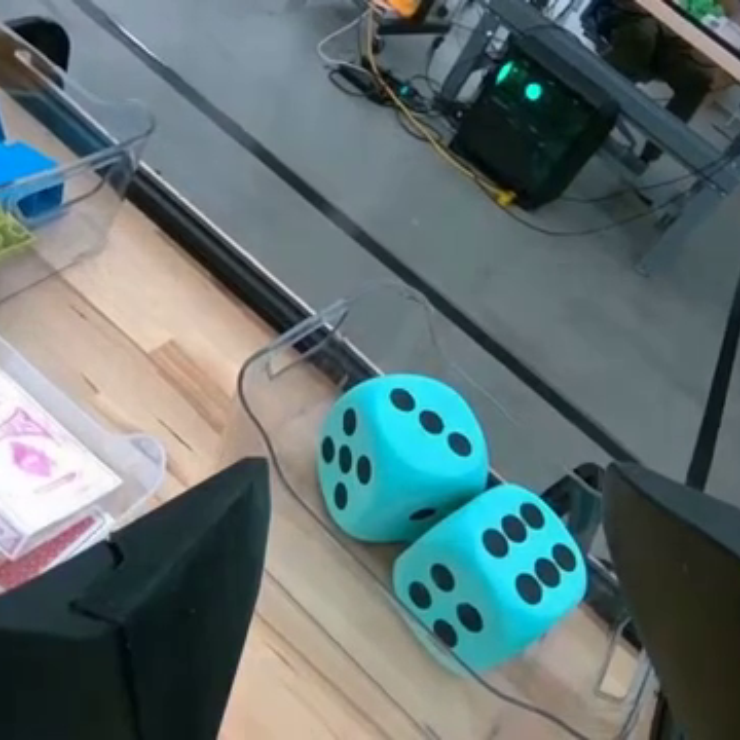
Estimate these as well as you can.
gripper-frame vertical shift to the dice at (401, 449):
5 inches down
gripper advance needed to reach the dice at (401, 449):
10 inches
